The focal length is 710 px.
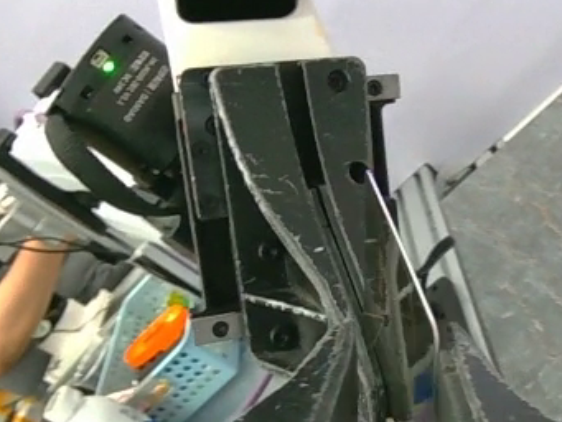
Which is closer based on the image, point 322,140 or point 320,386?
point 320,386

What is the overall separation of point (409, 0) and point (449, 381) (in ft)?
2.172

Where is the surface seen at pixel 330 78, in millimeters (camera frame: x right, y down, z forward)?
(17, -44, 242)

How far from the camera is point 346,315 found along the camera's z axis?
194 mm

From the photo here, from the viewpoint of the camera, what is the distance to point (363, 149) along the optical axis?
0.233 m

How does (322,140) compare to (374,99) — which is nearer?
(322,140)

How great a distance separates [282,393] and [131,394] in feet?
2.678

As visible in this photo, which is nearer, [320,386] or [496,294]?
[320,386]

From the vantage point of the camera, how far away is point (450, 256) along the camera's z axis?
64.8 cm

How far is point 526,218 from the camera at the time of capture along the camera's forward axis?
1.976 ft

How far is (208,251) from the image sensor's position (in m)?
0.258

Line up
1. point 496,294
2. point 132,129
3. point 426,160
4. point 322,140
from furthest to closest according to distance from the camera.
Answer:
point 426,160, point 496,294, point 132,129, point 322,140

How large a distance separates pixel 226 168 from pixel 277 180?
23 millimetres

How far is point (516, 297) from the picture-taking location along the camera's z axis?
54.9 cm

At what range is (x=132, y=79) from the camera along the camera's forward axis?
0.312m

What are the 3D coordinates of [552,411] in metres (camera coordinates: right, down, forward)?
(0.182, 0.135, 0.448)

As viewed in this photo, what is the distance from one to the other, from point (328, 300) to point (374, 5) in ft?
1.889

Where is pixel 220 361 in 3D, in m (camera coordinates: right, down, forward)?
(-0.070, 0.182, 0.871)

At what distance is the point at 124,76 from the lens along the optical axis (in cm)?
31.2

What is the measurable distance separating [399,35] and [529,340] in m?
0.365

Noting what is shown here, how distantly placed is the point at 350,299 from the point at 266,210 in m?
0.039

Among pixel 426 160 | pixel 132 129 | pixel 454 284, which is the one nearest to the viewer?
pixel 132 129

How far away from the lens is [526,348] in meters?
0.505
